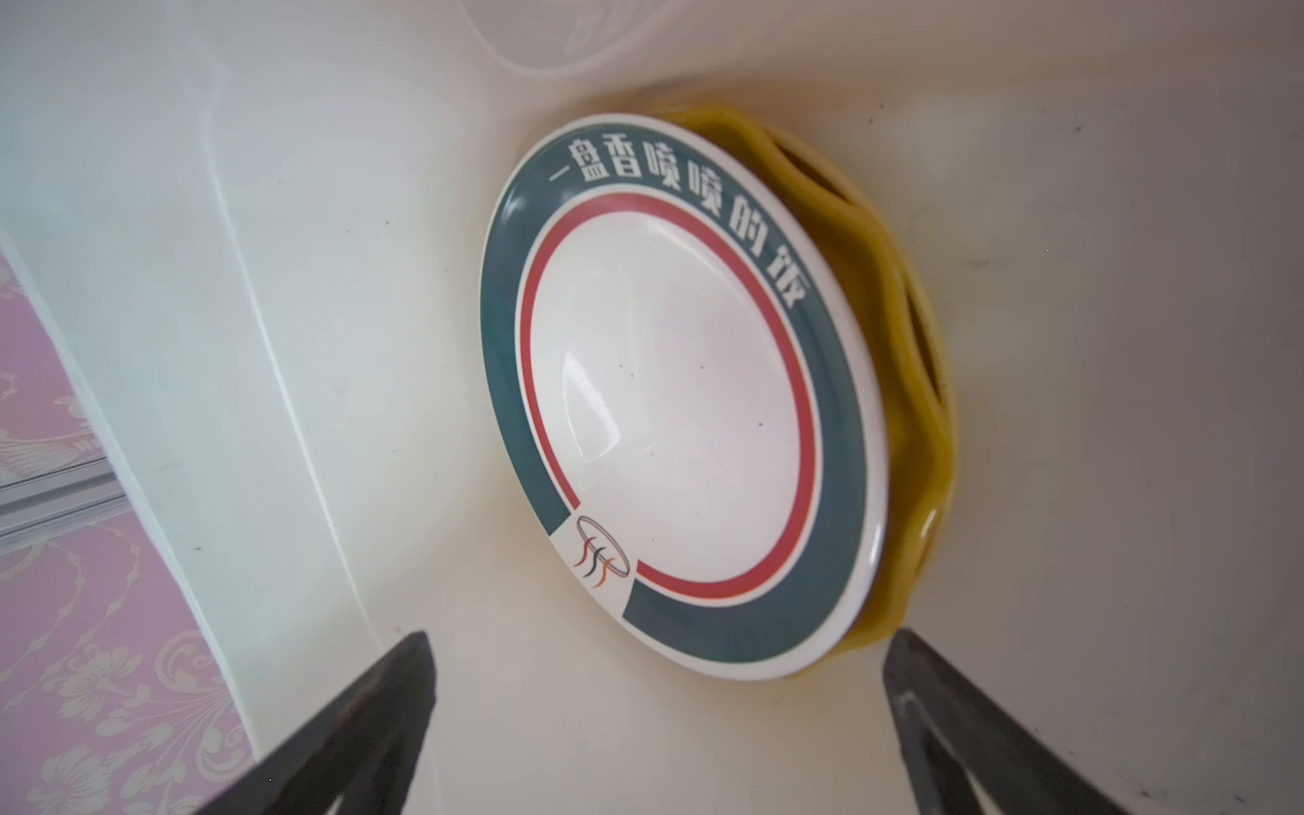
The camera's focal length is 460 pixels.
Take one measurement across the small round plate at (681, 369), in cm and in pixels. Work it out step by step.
True size: about 16.9 cm
Edges: (557, 130), (813, 661)
Size in the image = sqrt((813 - 557)^2 + (661 - 130)^2) = 589 px
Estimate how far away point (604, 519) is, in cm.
20.2
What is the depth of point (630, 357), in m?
0.164
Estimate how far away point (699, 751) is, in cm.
16.8
